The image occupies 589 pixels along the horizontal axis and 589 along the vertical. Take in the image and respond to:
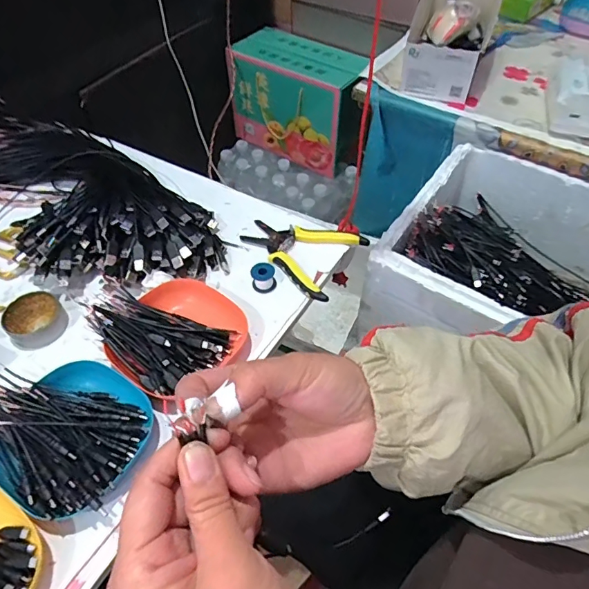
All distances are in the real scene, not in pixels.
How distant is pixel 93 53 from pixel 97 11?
70 millimetres

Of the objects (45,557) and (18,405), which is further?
(18,405)

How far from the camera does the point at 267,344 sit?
1.762ft

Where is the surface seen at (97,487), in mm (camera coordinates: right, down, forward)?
(-171, 167, 400)

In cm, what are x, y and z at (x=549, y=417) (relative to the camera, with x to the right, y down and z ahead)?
(17.4, 8.4, 31.4)

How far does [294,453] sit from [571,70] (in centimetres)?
77.1

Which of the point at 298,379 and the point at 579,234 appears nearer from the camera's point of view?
the point at 298,379

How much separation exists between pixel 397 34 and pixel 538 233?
54.9cm

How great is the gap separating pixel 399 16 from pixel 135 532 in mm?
1089

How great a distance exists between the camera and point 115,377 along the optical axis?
1.597 feet

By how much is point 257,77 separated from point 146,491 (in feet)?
3.471

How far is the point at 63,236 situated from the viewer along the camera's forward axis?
0.563 m

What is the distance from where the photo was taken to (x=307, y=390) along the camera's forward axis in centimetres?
25.2

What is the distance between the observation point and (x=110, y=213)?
57.9 centimetres

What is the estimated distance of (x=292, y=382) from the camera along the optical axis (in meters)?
0.249

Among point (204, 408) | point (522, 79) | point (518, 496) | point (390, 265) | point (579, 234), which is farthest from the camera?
point (522, 79)

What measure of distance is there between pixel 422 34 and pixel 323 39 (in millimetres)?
325

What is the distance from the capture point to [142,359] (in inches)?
18.83

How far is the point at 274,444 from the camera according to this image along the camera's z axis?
276 millimetres

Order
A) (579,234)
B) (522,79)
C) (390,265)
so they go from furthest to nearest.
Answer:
(522,79) → (579,234) → (390,265)

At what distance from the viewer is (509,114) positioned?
0.786 meters

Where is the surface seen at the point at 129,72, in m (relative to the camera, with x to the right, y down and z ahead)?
(-0.325, -0.438, 0.910)

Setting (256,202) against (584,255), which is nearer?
(256,202)
